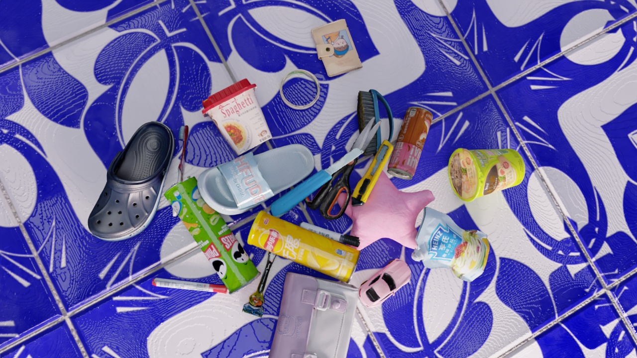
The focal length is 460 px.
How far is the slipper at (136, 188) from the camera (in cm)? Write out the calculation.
Edge pixels: (159, 122), (111, 240)
Physical size across the view: about 24.6 cm
Size in pixels = sqrt((159 - 111)^2 + (240 - 122)^2) = 127 px
Distance = focal length * physical size / size in pixels = 460 * 24.6 / 127 = 89.1 cm
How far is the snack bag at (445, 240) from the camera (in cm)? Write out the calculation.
Edge pixels: (416, 234), (487, 259)
Physical size across the view: about 15.0 cm
Size in pixels = sqrt((487 - 416)^2 + (259 - 234)^2) = 75 px
Distance = focal length * physical size / size in pixels = 460 * 15.0 / 75 = 92.0 cm
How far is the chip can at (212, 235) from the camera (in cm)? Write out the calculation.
Edge pixels: (175, 184), (245, 285)
Physical size across the view: about 23.7 cm
Size in pixels = sqrt((245 - 175)^2 + (285 - 184)^2) = 123 px
Distance = focal length * physical size / size in pixels = 460 * 23.7 / 123 = 88.6 cm
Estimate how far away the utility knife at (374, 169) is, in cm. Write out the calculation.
Edge pixels: (388, 141), (354, 206)
Physical size across the view: about 14.6 cm
Size in pixels = sqrt((388 - 354)^2 + (206 - 141)^2) = 73 px
Distance = focal length * physical size / size in pixels = 460 * 14.6 / 73 = 92.0 cm
